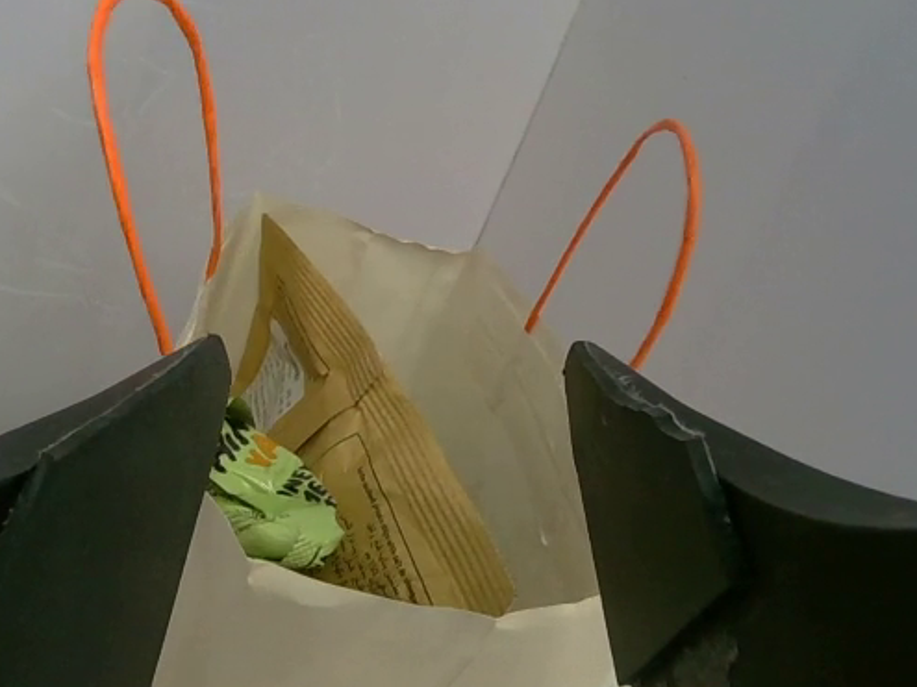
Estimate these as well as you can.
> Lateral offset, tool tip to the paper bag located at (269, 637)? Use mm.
26 mm left to line up with the paper bag located at (269, 637).
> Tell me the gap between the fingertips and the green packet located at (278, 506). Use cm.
I estimate 7.7 cm.
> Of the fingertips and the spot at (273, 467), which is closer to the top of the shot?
The fingertips are closer to the top edge than the spot at (273, 467).
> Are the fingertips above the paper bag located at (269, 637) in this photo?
Yes.
